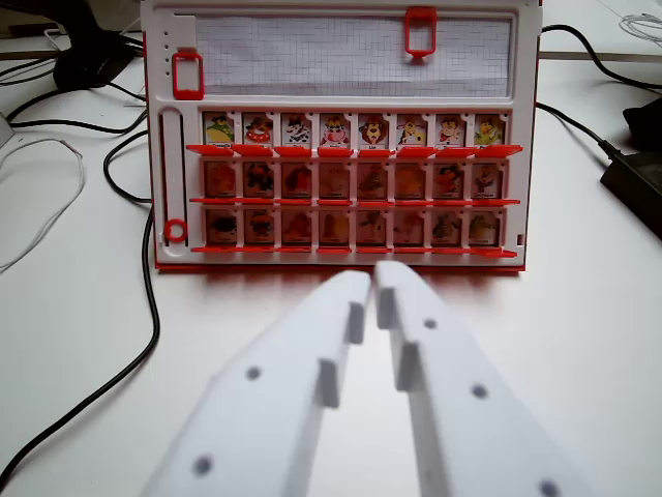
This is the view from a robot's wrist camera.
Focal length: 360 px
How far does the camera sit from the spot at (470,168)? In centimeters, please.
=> 29.2 centimeters
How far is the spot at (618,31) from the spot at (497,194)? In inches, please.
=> 22.4 inches
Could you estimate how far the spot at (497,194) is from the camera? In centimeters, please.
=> 29.6 centimeters
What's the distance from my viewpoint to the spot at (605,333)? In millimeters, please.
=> 270 millimeters
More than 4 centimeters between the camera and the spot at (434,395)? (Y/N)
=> Y
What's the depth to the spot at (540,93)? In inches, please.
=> 19.1 inches
